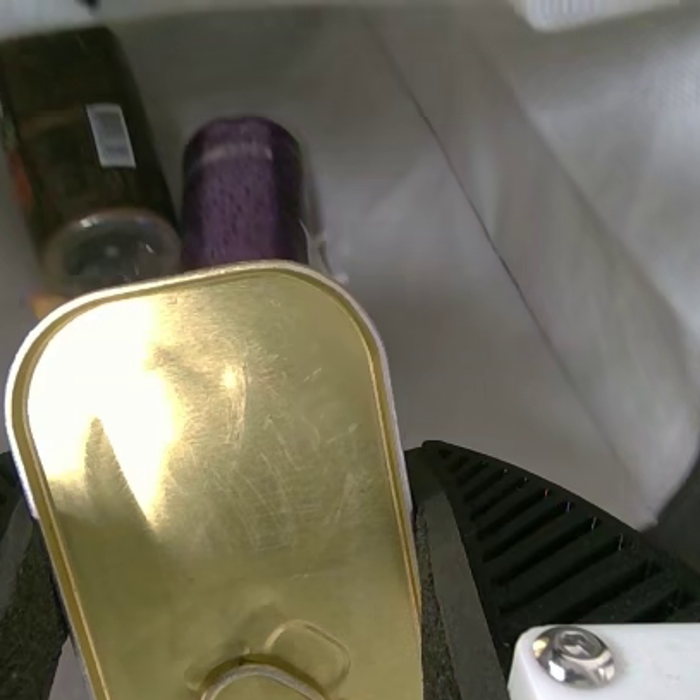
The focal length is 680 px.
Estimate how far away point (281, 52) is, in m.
0.378
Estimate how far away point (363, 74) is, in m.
0.372
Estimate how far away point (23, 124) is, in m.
0.288
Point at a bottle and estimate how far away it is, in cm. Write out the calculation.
Position in the image: (88, 155)
Edges: (10, 178), (152, 141)
Size in the image = √((152 − 10)² + (178 − 141)²) = 147 px
Real size ≈ 6.2 cm
Depth = focal length × real size / size in the image = 680 × 6.2 / 147 = 28.7 cm
